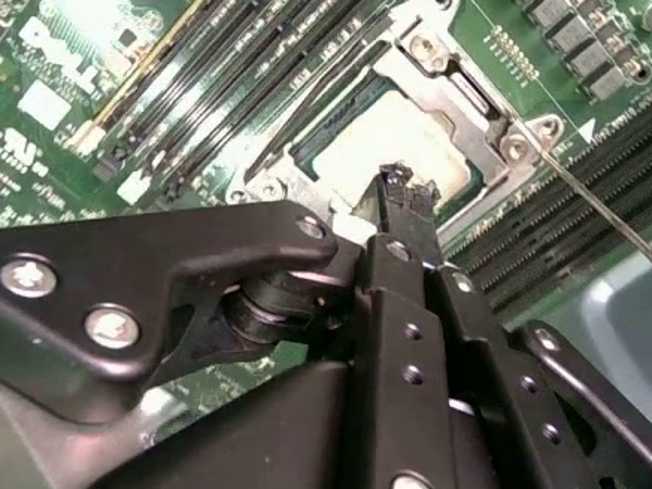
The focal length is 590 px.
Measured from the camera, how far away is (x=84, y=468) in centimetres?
6.6

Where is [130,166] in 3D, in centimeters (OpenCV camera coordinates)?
(-6.3, -2.5, 19.4)

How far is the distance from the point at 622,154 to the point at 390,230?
0.104 metres

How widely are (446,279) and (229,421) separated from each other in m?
0.069

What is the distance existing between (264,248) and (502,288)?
0.475 ft

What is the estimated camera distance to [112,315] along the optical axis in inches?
2.92

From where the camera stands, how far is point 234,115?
19.3 cm

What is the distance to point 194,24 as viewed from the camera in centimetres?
18.0

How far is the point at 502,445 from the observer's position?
0.086 m

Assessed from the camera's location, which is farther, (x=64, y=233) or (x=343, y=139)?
(x=343, y=139)

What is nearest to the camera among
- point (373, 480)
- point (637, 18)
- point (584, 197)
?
point (373, 480)

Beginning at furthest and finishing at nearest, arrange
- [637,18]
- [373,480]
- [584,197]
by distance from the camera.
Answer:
[584,197]
[637,18]
[373,480]

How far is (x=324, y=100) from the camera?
19.0 cm

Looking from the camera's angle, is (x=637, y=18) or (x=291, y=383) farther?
(x=637, y=18)

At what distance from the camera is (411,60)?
18.1 centimetres

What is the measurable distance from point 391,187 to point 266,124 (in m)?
0.058

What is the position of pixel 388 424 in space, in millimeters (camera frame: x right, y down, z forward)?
(8, 22, 73)

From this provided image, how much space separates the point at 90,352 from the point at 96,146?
131 millimetres

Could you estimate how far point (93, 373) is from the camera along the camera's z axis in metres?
0.067

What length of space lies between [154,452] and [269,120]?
144mm

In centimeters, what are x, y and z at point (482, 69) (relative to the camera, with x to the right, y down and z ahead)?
(5.0, -5.6, 18.5)

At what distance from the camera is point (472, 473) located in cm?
8.2

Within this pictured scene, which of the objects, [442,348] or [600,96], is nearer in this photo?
[442,348]
